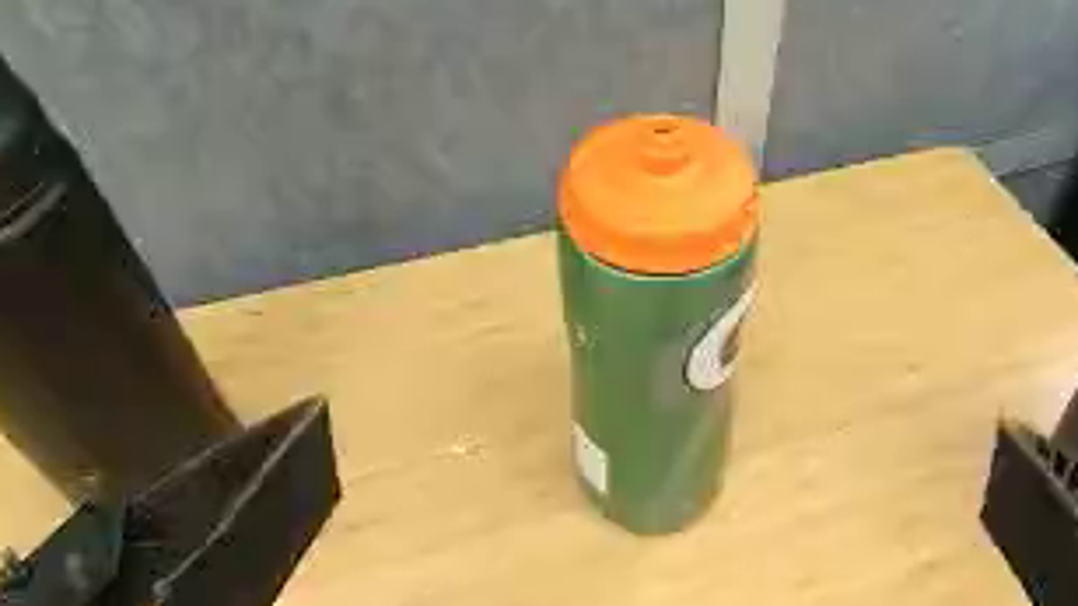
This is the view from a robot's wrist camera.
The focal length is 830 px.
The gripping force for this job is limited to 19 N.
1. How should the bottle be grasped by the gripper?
Around its body, gently and upright.
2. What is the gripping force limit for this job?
19 N
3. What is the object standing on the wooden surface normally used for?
It is normally used for carrying and drinking beverages.
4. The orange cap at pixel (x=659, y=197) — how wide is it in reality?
Approx. 6.8 cm.
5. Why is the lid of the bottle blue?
The lid of the bottle is not blue; it is orange.
